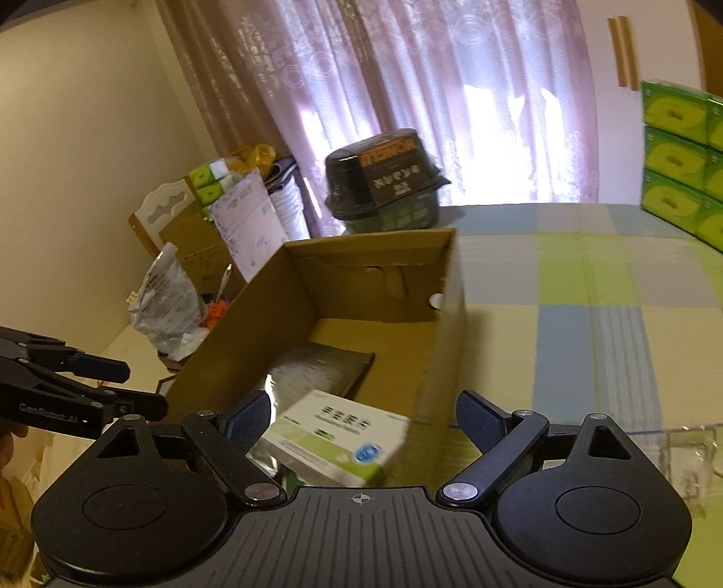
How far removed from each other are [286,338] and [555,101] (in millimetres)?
1356

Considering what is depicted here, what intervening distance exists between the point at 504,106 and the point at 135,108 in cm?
176.4

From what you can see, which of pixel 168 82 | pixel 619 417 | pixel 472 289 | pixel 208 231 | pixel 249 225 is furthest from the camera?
pixel 168 82

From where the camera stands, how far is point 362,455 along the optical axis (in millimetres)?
208

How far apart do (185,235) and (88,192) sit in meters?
0.696

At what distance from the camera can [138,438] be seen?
67 millimetres

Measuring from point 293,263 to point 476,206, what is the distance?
38.5cm

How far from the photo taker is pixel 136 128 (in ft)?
4.100

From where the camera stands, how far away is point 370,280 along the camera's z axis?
0.395m

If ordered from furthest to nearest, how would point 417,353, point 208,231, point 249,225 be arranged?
point 249,225
point 208,231
point 417,353

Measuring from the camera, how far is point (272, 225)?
1.325 meters

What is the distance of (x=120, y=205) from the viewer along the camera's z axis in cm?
125.7

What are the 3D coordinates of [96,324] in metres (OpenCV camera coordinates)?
(-1.209, 0.060, 1.190)

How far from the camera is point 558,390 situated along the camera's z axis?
11.47 inches

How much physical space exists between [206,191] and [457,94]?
3.657ft

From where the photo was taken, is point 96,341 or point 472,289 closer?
point 472,289

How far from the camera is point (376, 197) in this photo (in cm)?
49.4

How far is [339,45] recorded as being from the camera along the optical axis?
1062mm

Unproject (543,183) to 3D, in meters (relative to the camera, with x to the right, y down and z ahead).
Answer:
(0.814, -0.568, 1.264)

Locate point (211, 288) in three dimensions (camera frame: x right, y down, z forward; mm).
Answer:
(-534, -82, 1126)

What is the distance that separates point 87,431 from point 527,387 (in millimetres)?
359

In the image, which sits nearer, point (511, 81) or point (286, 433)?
point (286, 433)

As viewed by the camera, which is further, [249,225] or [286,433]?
[249,225]
